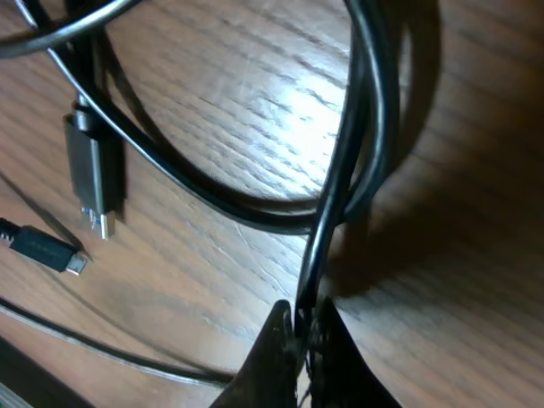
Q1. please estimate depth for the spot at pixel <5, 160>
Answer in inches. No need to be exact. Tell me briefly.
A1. Looks like 6 inches.

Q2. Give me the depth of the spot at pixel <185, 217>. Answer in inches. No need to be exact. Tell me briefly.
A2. About 4 inches.

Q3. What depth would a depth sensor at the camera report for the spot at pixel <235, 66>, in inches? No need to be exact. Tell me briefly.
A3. The camera is 3 inches from the spot at pixel <235, 66>.

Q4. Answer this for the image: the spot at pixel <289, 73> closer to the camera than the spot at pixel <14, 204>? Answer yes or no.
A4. yes

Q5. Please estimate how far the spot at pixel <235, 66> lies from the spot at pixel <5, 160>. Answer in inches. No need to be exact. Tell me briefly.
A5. Around 4 inches.

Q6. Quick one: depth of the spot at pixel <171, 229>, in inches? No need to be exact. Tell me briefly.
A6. About 5 inches from the camera.

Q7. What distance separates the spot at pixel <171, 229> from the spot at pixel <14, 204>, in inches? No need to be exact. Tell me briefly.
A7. It's about 3 inches.

